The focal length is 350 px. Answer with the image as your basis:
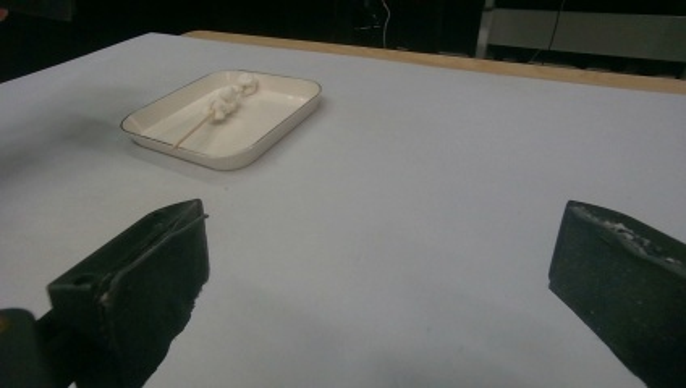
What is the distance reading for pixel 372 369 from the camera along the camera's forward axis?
0.155 meters

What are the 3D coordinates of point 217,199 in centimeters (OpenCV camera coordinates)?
(-9.0, 0.4, 25.4)

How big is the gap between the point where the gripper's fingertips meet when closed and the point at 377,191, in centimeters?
13.6

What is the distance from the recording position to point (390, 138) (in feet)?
0.990

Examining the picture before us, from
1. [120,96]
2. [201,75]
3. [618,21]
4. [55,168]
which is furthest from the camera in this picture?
[618,21]

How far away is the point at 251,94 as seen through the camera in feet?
1.269

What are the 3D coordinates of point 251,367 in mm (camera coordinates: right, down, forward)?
(-41, 79, 159)

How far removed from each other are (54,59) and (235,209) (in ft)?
1.976

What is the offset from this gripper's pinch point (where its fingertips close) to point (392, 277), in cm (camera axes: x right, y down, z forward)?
(1.8, 3.9, 8.0)

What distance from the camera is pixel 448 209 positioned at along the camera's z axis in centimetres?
22.9

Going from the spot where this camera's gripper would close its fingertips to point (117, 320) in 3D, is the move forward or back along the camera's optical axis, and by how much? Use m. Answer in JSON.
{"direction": "back", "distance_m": 0.057}

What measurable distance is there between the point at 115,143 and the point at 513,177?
34.6cm

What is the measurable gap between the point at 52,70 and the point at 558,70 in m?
0.696

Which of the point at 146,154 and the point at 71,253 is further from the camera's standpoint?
the point at 146,154

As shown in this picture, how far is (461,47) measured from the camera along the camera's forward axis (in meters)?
1.648

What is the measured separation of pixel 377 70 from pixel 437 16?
1.407 m

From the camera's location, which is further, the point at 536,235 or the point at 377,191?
the point at 377,191

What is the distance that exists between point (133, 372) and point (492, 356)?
14.6 cm

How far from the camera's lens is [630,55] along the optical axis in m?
1.409

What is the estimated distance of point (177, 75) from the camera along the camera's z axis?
456mm

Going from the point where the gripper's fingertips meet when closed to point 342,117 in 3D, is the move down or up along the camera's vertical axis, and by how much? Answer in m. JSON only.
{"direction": "up", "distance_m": 0.080}

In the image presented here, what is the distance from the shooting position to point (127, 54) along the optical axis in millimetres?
547

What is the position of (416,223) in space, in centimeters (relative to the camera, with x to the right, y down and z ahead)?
(4.7, 1.9, 22.1)

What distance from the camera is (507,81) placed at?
374mm

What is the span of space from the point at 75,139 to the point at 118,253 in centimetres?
36.0

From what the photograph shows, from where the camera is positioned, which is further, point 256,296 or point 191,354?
point 256,296

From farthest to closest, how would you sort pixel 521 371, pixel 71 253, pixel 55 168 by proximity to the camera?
pixel 55 168, pixel 71 253, pixel 521 371
